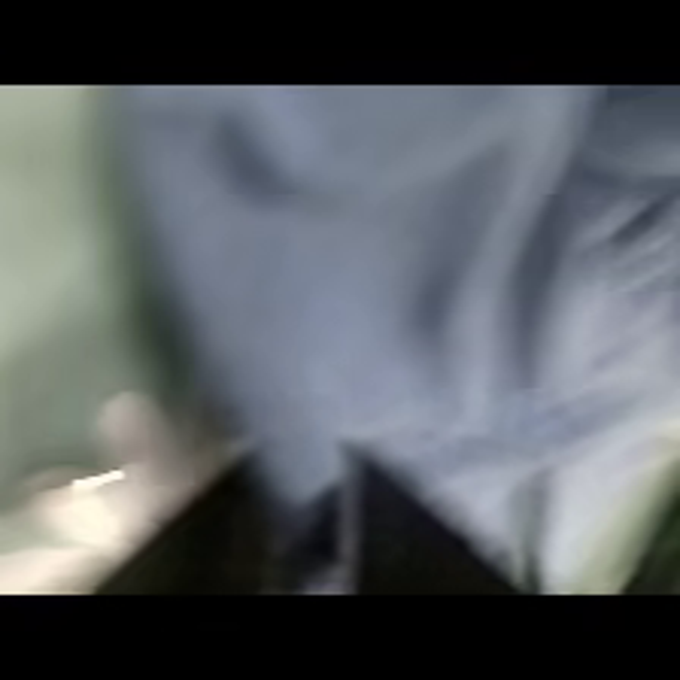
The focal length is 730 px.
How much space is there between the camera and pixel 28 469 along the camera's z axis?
0.473 feet

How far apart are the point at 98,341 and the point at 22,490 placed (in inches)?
1.34

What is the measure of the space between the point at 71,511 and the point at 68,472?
0.035ft

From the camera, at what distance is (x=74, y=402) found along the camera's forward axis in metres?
0.145

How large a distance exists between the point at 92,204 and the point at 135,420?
5.0 cm

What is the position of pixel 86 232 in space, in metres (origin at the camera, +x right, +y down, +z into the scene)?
(-0.041, -0.021, 0.131)

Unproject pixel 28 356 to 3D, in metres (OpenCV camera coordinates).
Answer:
(-0.053, 0.001, 0.133)

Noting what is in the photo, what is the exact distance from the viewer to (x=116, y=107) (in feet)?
0.406

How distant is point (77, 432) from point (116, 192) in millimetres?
50

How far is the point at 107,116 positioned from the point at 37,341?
42 mm

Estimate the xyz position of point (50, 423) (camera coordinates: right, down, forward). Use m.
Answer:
(-0.052, 0.014, 0.143)

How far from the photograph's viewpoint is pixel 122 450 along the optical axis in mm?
158

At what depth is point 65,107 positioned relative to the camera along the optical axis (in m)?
0.118

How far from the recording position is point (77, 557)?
164 mm

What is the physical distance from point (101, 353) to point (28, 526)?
0.040 metres

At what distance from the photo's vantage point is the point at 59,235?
0.127 meters

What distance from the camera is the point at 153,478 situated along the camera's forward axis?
168 mm

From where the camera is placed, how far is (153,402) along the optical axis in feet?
0.519
